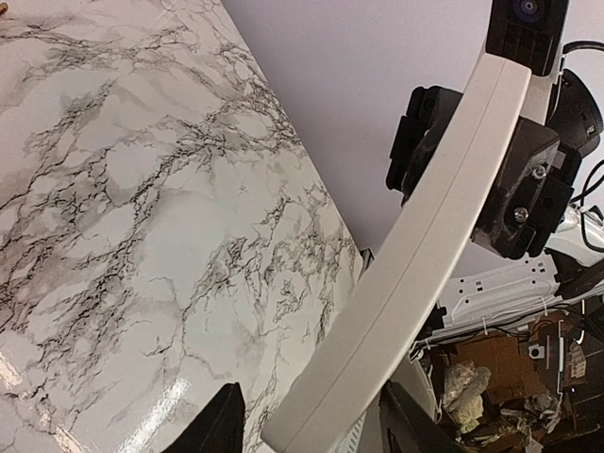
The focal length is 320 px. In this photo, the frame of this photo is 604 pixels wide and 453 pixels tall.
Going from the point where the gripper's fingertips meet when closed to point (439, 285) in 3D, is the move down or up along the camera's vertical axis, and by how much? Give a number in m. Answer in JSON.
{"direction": "up", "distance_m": 0.040}

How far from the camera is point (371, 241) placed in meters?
0.700

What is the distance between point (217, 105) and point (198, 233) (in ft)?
0.654

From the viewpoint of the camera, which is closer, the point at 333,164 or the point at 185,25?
the point at 185,25

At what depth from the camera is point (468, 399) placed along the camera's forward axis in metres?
1.721

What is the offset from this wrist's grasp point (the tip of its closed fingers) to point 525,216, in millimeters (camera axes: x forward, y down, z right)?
(29, -61, 98)

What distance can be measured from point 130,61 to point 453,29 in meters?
0.537

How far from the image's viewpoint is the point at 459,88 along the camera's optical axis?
51.3 centimetres

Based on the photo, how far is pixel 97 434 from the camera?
0.490ft

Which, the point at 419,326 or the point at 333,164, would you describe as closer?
the point at 419,326

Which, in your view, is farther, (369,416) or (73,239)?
(369,416)

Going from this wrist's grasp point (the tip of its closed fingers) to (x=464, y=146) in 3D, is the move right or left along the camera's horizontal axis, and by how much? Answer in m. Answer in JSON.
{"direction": "right", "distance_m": 0.043}

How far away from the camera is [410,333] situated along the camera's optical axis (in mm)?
71

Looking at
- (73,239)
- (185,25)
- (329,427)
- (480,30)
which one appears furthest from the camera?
(480,30)

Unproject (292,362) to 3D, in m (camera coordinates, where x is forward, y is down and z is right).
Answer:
(0.352, 0.151, -0.018)

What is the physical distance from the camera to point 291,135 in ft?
1.875

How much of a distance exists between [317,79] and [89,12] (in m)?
0.443

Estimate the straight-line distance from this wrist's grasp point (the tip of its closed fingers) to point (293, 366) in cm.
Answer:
28.1

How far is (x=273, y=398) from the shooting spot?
0.303 meters

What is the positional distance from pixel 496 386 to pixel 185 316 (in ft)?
10.073

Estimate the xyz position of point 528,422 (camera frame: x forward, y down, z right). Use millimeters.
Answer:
(2343, 1951, 2272)

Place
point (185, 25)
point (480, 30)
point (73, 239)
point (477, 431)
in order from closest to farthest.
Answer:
point (73, 239)
point (185, 25)
point (480, 30)
point (477, 431)

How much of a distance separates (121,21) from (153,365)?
0.373 metres

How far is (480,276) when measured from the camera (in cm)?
44.3

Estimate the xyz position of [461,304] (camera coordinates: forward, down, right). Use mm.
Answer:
(431, 106, 230)

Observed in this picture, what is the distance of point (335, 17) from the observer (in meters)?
0.524

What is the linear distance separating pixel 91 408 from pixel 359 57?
2.121 ft
